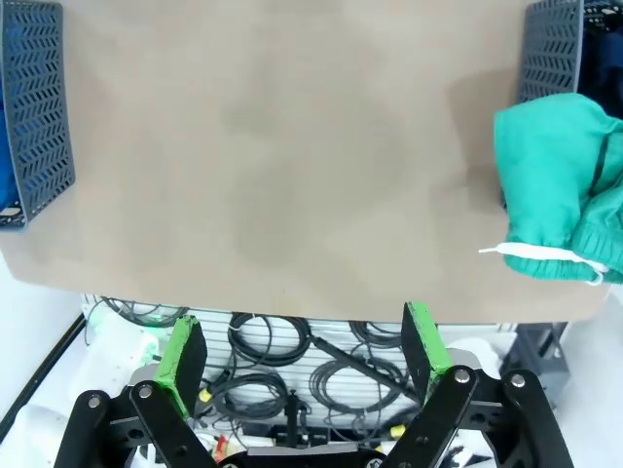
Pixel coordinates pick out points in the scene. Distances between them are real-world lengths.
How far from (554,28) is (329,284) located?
437 millimetres

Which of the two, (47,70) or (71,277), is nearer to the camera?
(47,70)

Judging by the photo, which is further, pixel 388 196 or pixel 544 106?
pixel 388 196

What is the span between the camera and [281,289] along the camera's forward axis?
0.516m

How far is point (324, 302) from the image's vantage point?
1.724 feet

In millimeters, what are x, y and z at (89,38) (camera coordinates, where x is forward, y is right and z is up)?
(338, -288, 263)

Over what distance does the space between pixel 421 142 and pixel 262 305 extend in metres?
0.327

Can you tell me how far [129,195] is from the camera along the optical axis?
0.449 meters

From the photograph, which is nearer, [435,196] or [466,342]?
[435,196]

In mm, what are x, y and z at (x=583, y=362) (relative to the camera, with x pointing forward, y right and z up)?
(1377, 1402, -619)

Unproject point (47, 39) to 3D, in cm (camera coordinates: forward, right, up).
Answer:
(30.3, -33.7, 25.7)

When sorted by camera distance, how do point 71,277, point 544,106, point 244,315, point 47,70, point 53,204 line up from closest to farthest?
point 544,106 < point 47,70 < point 53,204 < point 71,277 < point 244,315

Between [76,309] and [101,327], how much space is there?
0.694 metres

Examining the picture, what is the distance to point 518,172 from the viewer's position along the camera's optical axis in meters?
0.262

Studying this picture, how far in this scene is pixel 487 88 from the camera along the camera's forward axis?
356 mm

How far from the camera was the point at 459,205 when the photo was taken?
434 mm

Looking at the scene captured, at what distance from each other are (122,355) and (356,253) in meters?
0.597

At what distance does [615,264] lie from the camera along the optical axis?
271mm

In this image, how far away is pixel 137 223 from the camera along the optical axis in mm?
471

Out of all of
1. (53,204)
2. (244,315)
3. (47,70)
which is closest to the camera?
(47,70)

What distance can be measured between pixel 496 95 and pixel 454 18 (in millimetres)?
105

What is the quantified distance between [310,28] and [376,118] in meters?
0.127

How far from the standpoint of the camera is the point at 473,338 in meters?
0.720
